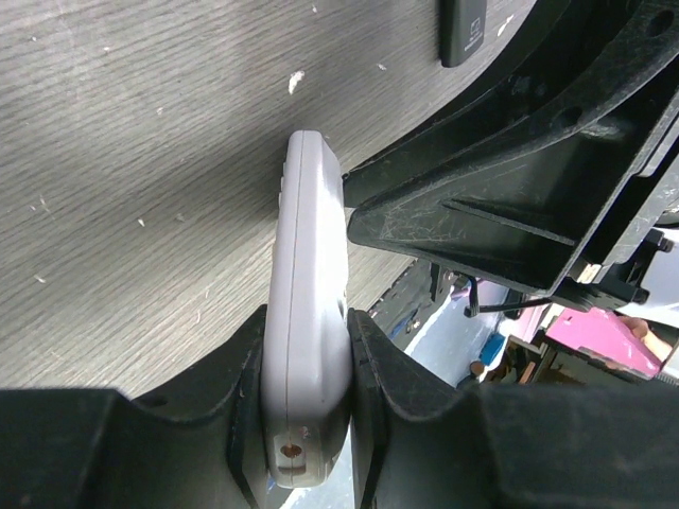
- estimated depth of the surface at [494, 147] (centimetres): 15.6
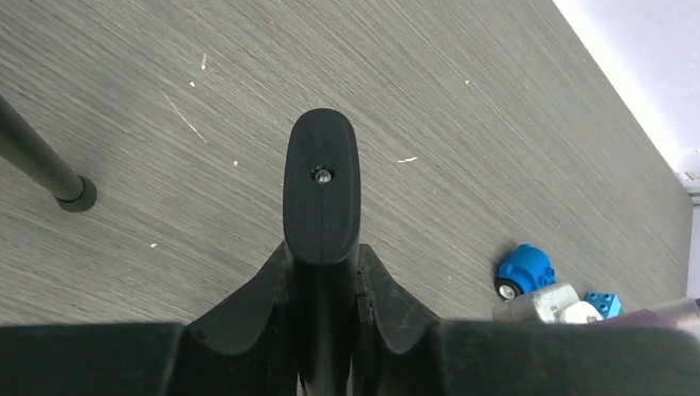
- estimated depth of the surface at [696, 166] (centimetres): 82.7
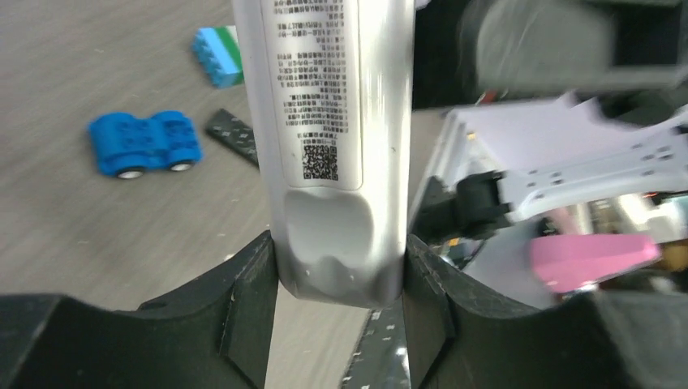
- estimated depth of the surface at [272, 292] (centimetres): 12.1
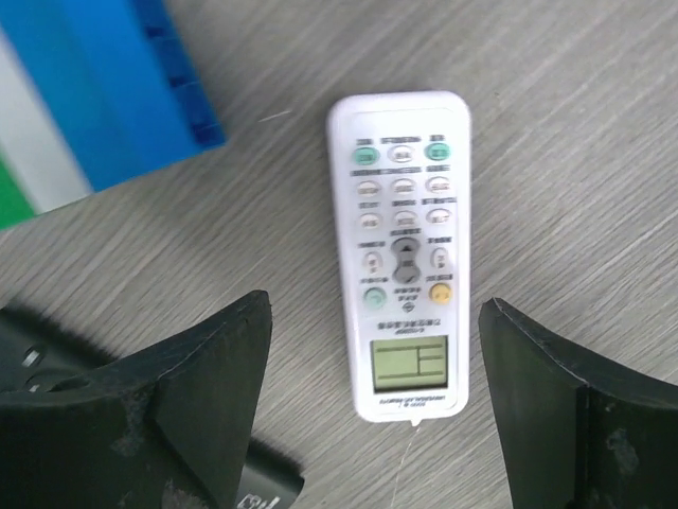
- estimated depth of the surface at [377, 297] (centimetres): 17.6
